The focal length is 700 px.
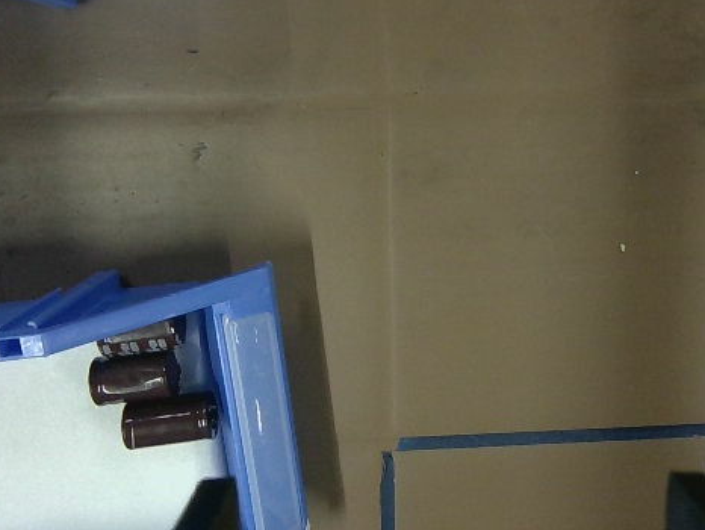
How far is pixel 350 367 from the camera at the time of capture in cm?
48.0

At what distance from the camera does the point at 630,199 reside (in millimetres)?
452

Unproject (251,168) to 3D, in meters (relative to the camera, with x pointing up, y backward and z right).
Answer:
(0.061, -0.449, -0.064)

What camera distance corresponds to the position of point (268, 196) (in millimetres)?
453

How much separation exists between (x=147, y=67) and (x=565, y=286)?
30.4 cm

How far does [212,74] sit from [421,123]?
13.3 centimetres

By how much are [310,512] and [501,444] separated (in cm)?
14.3

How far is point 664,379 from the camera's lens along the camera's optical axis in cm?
48.2

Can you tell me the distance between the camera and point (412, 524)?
1.666ft

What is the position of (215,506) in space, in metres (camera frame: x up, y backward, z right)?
(-0.045, -0.135, -0.025)

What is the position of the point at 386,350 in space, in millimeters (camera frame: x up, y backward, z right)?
(-58, -478, 23)

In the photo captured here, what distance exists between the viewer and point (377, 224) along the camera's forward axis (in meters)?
0.457

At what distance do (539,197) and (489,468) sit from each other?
19.6cm

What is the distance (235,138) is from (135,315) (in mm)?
137

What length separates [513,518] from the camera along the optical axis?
0.507 metres

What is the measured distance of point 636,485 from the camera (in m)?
0.501

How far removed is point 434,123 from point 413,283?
10.7 cm

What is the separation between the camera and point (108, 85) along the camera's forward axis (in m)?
0.438
